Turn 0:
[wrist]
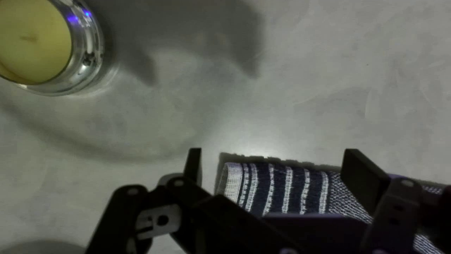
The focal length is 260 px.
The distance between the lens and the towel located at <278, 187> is 26.0 cm.
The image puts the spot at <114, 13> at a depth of 21.1 cm.
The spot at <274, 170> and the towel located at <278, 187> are 1.8 cm apart.
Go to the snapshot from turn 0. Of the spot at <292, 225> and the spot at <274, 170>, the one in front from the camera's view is the spot at <292, 225>.
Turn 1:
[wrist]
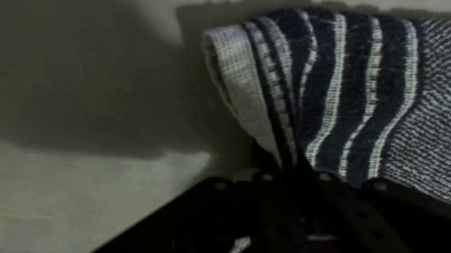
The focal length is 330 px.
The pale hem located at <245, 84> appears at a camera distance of 14.3 cm.
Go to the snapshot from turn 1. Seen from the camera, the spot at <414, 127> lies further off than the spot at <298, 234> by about 9.2 cm.
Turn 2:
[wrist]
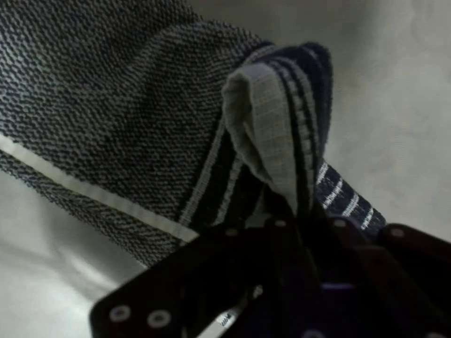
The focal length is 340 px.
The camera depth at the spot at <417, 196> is 32.9 cm.
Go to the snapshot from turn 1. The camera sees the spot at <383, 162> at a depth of 18.6 cm.
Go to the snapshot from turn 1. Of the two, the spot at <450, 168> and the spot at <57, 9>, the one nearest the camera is the spot at <57, 9>.
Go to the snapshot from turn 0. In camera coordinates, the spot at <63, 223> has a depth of 25.4 cm.
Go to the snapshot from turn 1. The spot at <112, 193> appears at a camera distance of 16.4 cm.
